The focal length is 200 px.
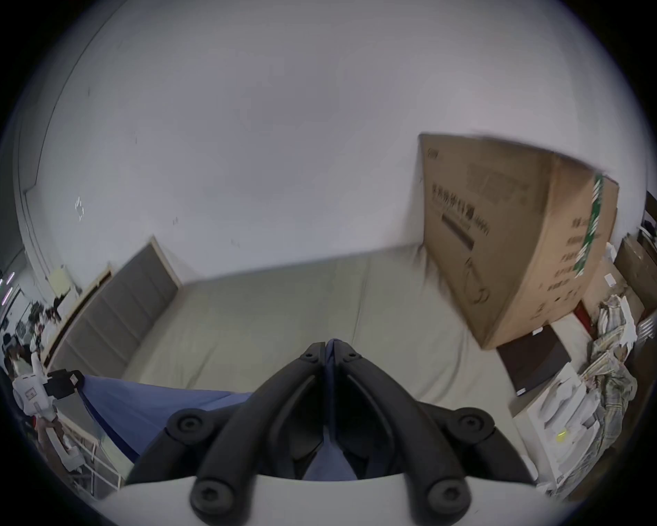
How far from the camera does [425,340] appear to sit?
48.3 cm

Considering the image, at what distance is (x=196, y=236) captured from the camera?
0.908m

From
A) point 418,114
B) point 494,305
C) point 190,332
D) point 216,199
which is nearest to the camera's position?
point 494,305

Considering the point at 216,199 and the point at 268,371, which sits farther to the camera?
the point at 216,199

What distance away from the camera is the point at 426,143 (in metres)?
0.593

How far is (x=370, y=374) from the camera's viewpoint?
74 mm

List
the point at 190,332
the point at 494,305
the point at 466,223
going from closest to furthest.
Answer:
the point at 494,305 → the point at 466,223 → the point at 190,332

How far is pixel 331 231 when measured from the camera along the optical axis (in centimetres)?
87.7

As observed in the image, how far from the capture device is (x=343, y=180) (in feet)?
2.456

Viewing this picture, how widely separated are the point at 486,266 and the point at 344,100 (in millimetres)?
719

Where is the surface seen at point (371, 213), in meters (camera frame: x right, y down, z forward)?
(0.184, -0.213, 0.824)

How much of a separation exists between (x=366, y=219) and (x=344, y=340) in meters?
0.522

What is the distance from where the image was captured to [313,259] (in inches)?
37.76

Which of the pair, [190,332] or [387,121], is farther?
[190,332]

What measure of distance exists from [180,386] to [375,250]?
98.9 centimetres

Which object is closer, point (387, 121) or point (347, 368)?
point (347, 368)

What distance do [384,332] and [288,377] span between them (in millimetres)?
524

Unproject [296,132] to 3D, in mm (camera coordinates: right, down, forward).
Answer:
(-123, -499, 643)

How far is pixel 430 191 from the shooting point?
690mm

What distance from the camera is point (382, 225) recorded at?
85.0 cm

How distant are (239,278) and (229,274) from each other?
117mm

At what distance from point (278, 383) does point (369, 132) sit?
2.636 ft

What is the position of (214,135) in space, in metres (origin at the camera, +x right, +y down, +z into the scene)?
(-0.484, -0.545, 0.628)
